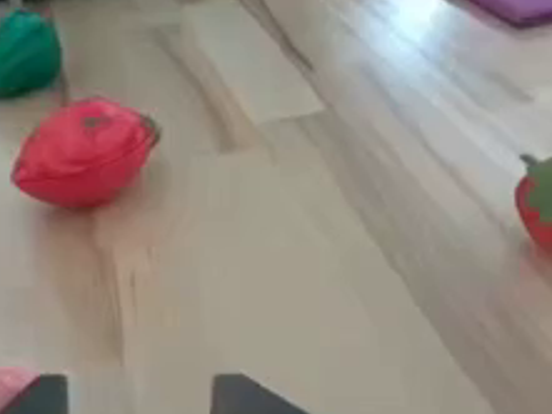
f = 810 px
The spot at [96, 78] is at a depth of 52.0 cm.
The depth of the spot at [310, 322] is 31.5 cm.
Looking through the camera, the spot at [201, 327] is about 31.3 cm away.
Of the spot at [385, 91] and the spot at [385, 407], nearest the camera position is the spot at [385, 407].
